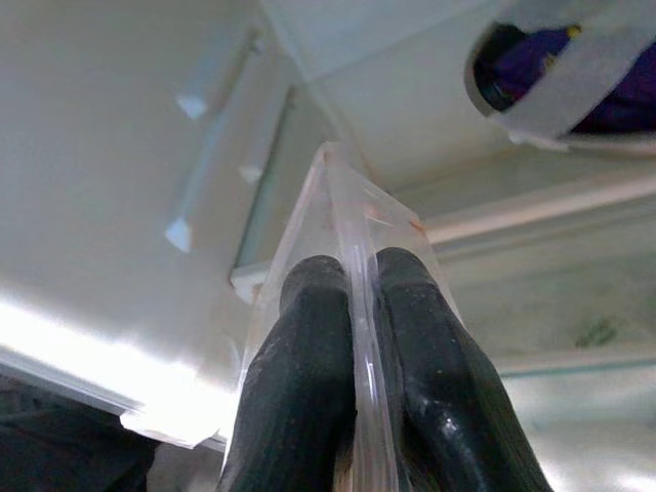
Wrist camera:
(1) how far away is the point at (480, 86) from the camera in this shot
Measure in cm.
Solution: Around 21.5 cm.
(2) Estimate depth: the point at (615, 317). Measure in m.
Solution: Around 0.321 m.
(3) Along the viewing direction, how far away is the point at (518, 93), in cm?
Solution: Around 19.6 cm.
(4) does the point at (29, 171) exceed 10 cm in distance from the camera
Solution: Yes.
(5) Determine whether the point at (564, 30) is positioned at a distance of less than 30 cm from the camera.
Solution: Yes.
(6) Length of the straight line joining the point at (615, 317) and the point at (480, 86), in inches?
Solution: Around 8.9 in.
